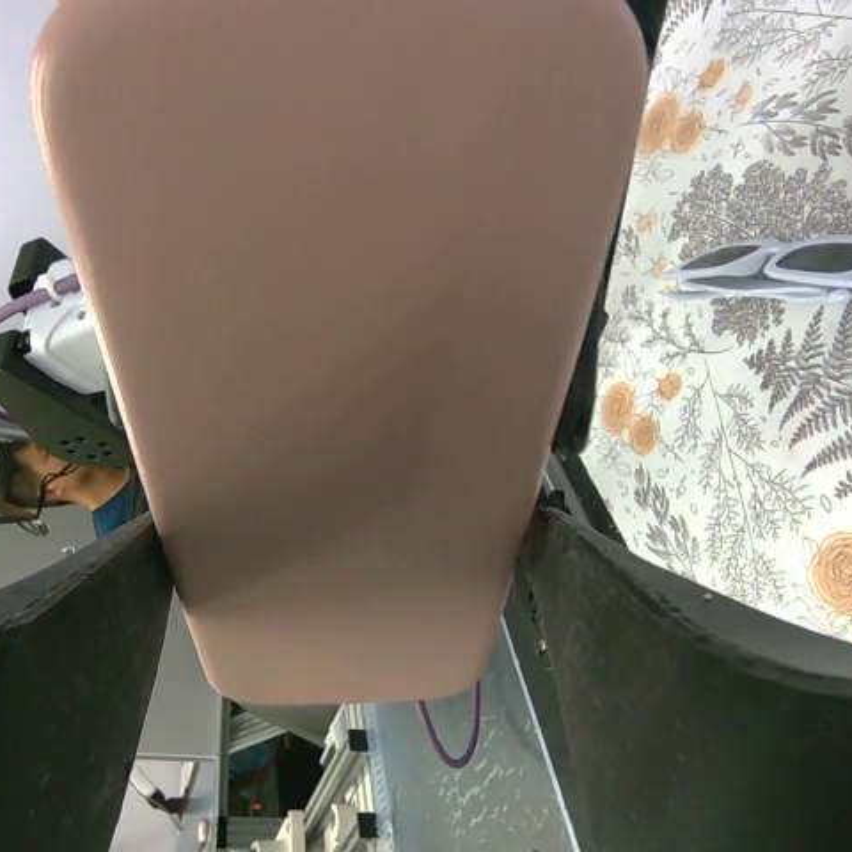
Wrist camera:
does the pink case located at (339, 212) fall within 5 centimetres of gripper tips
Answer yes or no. No.
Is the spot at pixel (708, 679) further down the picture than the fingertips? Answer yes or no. Yes.
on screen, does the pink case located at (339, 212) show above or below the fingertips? Above.
